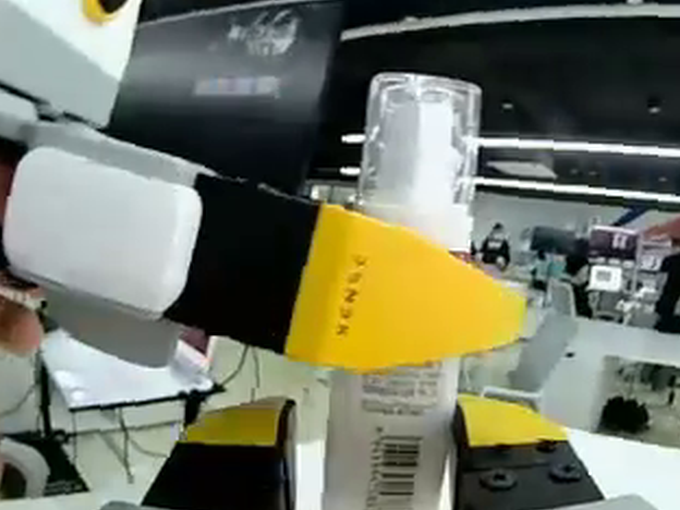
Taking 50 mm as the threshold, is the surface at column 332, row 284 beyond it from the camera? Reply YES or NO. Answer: YES
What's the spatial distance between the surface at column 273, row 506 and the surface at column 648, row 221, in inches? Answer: About 266.5 in
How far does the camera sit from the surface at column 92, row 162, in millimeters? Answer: About 67 mm
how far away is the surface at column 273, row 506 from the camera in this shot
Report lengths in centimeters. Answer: About 7.0 cm
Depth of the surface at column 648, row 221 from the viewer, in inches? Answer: About 209.9 in
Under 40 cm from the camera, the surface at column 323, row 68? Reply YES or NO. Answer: NO
